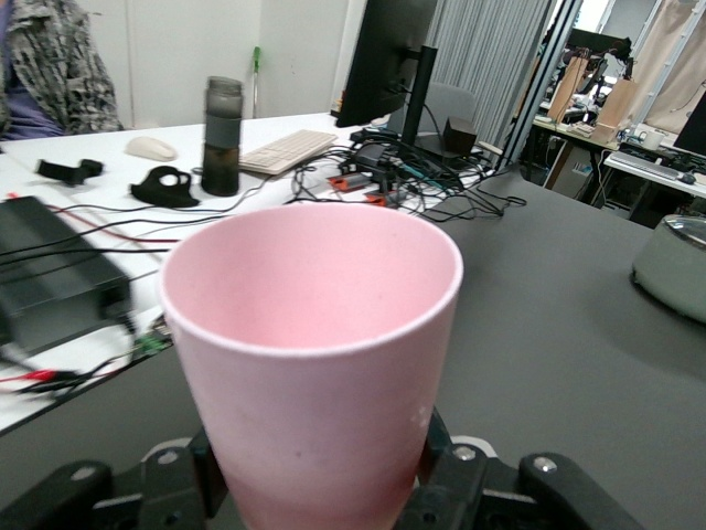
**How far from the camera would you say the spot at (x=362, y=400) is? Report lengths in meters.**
0.078 m.

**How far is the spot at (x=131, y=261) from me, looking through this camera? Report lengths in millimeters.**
600 mm.

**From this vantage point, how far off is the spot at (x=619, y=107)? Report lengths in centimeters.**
244.7 cm.

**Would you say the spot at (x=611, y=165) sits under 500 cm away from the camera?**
Yes.

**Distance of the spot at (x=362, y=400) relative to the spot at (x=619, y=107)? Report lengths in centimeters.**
297.2 cm.

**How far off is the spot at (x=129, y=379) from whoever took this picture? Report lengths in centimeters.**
43.3 cm.

